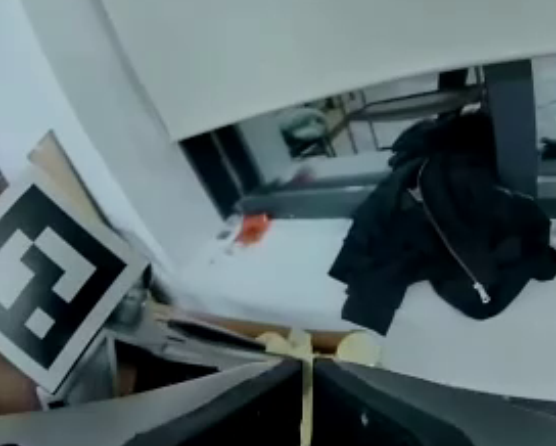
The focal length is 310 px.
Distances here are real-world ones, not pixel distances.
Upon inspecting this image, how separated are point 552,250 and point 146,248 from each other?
1.136m

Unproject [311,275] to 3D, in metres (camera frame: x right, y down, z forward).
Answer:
(0.081, 0.126, 0.737)

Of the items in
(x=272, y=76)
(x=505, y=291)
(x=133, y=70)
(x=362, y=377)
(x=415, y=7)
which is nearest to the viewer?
(x=362, y=377)

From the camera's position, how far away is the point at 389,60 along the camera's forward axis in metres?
0.456

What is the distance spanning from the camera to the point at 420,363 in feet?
1.499

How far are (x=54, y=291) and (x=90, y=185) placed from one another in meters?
1.089

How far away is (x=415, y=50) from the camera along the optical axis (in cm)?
42.2

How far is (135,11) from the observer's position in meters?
0.670

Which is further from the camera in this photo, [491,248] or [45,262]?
[491,248]

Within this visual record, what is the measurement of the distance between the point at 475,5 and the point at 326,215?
0.653m

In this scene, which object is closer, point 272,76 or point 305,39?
point 305,39

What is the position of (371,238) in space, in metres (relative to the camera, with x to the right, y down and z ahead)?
(0.185, 0.031, 0.597)

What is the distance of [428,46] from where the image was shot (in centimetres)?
40.8

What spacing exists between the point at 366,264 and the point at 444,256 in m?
0.153

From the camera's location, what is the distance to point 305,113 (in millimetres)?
1552

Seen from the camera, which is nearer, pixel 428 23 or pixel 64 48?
pixel 428 23

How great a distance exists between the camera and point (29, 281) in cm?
9.9

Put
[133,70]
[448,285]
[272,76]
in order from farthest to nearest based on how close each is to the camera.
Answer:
[133,70]
[272,76]
[448,285]

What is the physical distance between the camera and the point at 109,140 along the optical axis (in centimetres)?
81.1

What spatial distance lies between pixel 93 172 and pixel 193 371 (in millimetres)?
979

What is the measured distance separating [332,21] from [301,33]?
6.5 cm

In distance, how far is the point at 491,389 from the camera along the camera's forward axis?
36.8 centimetres

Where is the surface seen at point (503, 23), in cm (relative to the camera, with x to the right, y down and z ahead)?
(31.8, -28.6, 32.6)
